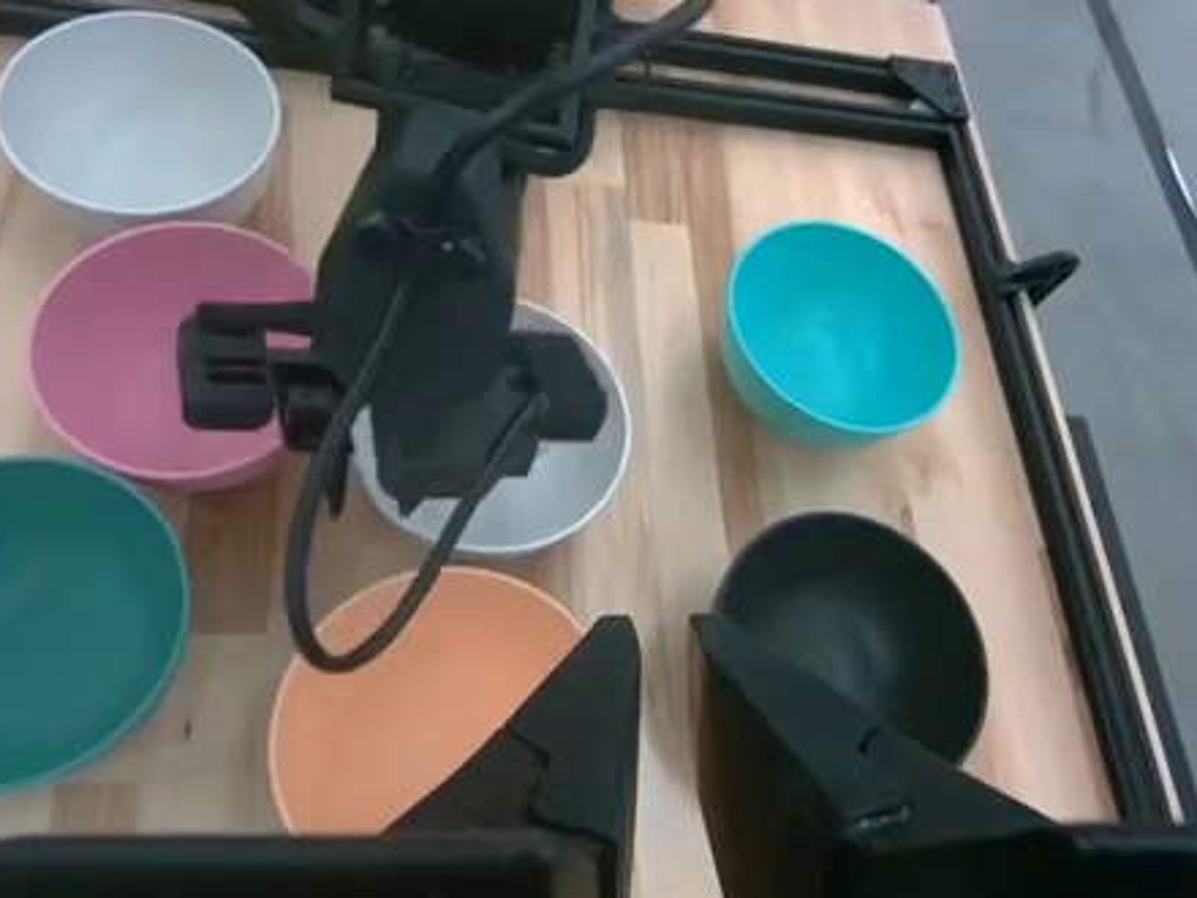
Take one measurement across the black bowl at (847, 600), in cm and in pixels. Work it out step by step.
Physical span ≈ 14.3 cm
Opposite edges: (753, 541), (986, 685)
Span in the image = √((986 - 753)² + (685 - 541)²) = 274 px
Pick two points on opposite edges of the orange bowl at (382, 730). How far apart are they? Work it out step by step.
Physical span ≈ 14.7 cm
Opposite edges: (275, 800), (527, 584)
Span in the image = √((527 - 275)² + (800 - 584)²) = 332 px
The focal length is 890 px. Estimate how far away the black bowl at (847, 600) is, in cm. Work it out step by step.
Depth = focal length · physical span / span in the image = 890 · 14.3 / 274 = 46.4 cm
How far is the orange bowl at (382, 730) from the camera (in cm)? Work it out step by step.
Depth = focal length · physical span / span in the image = 890 · 14.7 / 332 = 39.4 cm
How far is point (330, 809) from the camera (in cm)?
41.3
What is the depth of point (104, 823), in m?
0.414
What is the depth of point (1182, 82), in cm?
240.0
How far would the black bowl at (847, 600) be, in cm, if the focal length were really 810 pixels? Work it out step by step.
Depth = focal length · physical span / span in the image = 810 · 14.3 / 274 = 42.3 cm
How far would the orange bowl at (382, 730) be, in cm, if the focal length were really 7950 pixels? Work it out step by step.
Depth = focal length · physical span / span in the image = 7950 · 14.7 / 332 = 352.0 cm
